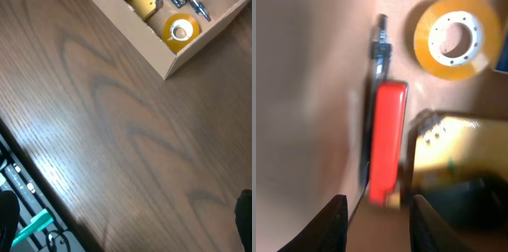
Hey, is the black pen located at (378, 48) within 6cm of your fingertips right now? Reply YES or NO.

NO

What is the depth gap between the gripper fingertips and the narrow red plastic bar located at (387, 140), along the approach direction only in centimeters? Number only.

7.5

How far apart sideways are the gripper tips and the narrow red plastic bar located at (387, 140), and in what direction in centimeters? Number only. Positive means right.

+0.9

